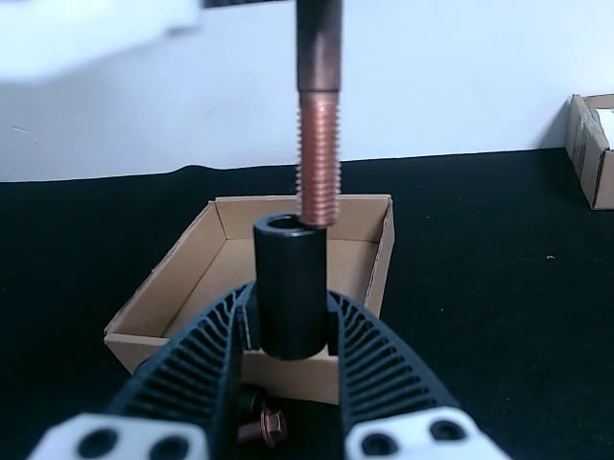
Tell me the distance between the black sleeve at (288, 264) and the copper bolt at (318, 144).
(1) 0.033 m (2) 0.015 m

1

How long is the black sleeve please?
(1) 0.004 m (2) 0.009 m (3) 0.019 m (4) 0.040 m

4

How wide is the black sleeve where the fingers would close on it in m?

0.019 m

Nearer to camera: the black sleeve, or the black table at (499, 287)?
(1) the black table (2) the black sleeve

2

